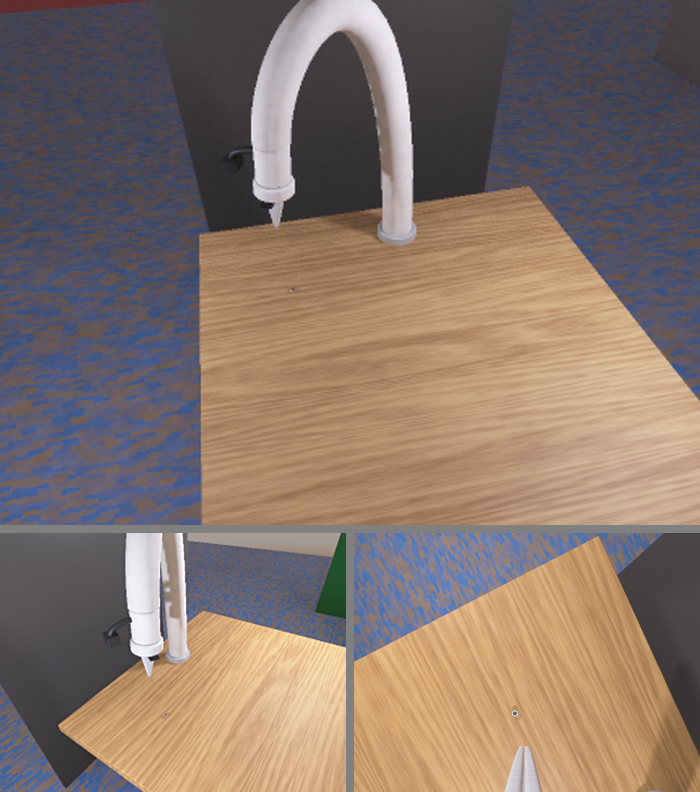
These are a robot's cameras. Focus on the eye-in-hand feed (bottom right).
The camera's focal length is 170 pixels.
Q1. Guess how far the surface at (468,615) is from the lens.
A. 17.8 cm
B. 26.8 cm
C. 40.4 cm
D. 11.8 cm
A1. B

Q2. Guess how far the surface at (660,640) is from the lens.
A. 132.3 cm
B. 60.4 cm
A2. B

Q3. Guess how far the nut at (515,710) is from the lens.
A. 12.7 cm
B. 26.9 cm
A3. B

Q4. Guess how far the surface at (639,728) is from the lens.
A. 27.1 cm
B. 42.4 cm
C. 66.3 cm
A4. A

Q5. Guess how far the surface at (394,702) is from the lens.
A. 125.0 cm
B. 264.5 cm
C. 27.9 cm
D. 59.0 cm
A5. C

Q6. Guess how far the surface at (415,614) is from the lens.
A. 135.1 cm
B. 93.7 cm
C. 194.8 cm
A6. B

